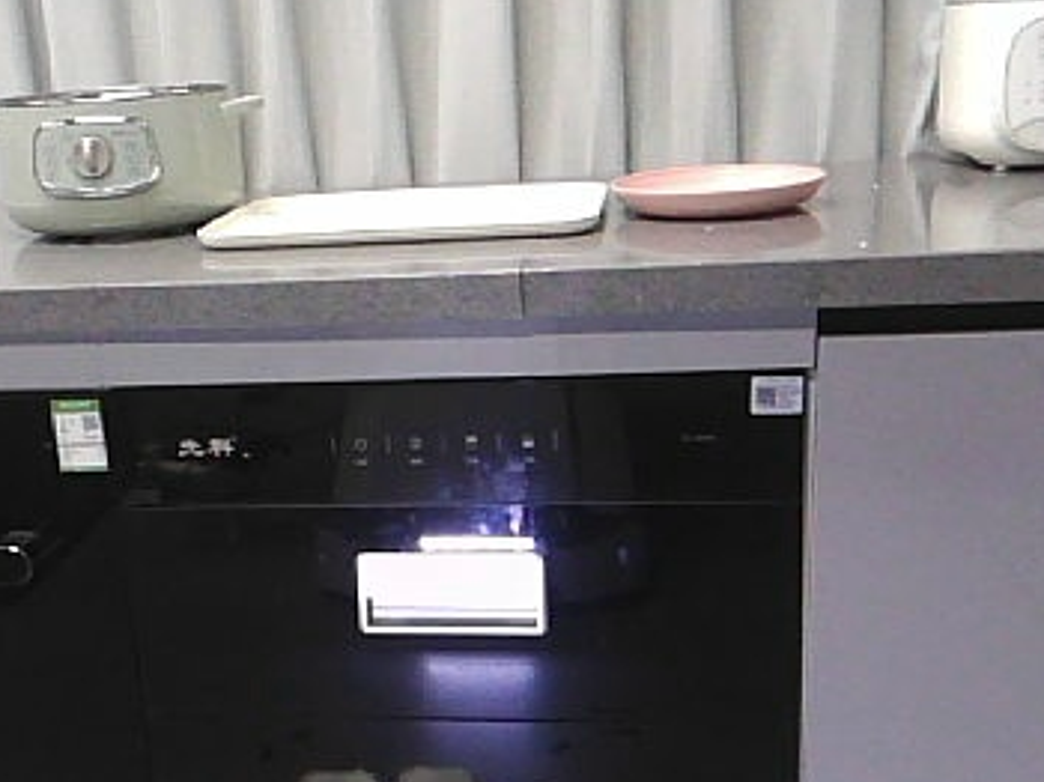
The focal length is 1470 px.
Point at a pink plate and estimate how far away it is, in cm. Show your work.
Location: (684, 192)
Edges: (612, 191), (818, 191)
Size in pixels = 818 - 612 = 206 px
Real size ≈ 18.5 cm
Depth = focal length · real size / size in pixels = 1470 · 18.5 / 206 = 132.0 cm
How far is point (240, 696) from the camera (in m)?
1.35
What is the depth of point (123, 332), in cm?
124.7
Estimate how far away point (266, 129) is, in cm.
180.2
